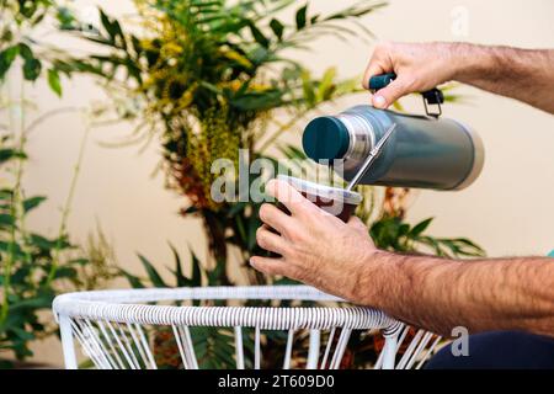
need width of the dark green bottle cap
Use a full sentence.

The breadth of the dark green bottle cap is about 0.06m.

Length of the cup lid? Use a full sentence.

Physically, the cup lid is about 0.11m in length.

I'd like the distance from the camera to the white woven chair. Use a full sentence.

Measured from the camera, the white woven chair is 1.60m away.

What is the longest dimension of the thermos flask? Use a full sentence.

Lengthwise, the thermos flask comes in at around 0.25m.

